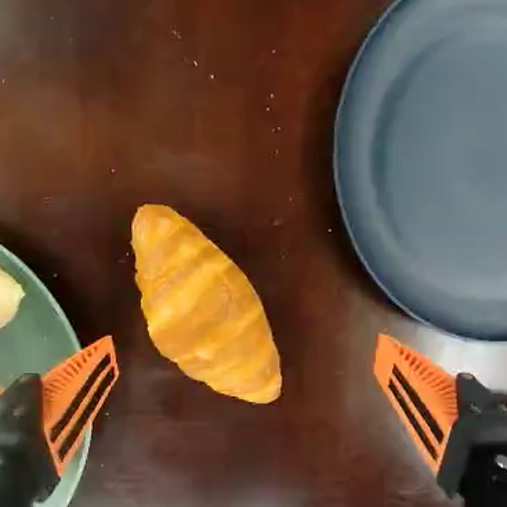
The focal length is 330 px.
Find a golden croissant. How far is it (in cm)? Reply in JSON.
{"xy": [205, 307], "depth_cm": 18.1}
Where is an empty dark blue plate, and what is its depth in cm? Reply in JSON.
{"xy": [499, 145], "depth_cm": 23.1}
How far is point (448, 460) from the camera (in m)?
0.115
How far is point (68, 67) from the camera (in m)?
0.201
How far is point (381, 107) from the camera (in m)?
0.216
